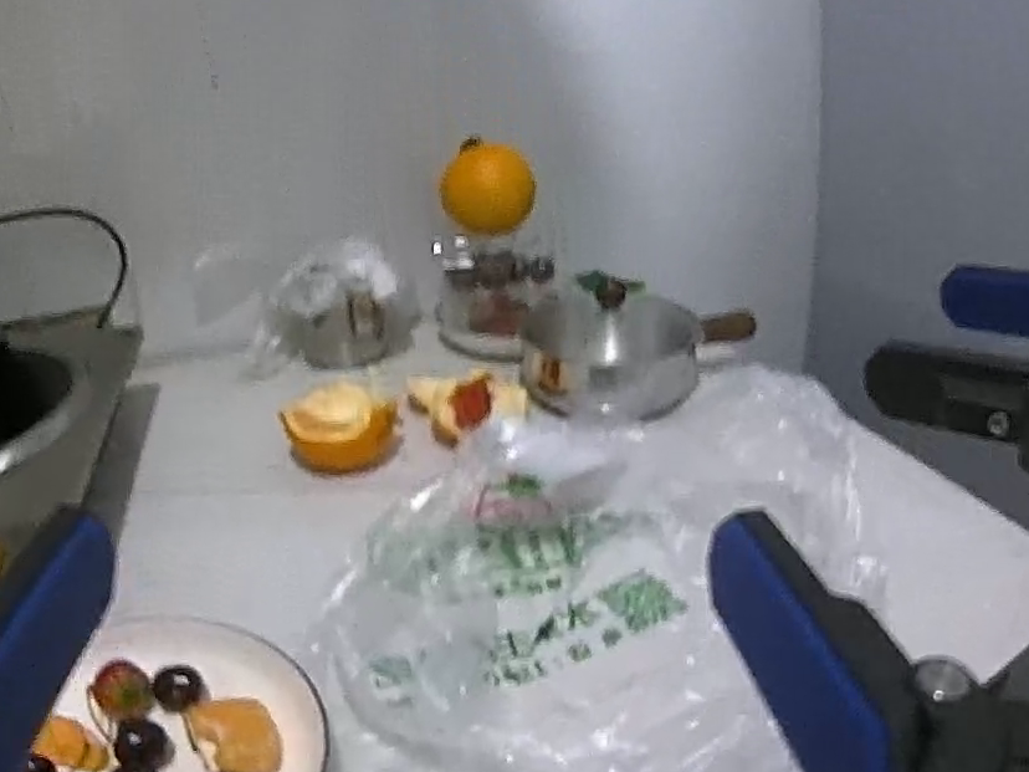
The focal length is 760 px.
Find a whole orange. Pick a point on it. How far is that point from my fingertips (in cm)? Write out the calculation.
Where the fingertips would meet: at (403, 505), depth ≈ 13.1 cm
Whole orange: at (489, 180), depth ≈ 71.3 cm
Forward = object depth - fingertip depth = 71.3 - 13.1 = 58.2 cm
Right of the fingertips ≈ 8.0 cm
Down from the fingertips ≈ -15.5 cm
Distance = √(forward² + right² + down²) = √(58.2² + 8.0² + (-15.5)²) = 60.8 cm
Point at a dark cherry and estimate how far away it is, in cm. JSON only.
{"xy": [178, 686], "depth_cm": 34.0}
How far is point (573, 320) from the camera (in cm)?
66.0
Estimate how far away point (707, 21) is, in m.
0.885
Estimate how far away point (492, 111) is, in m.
0.848
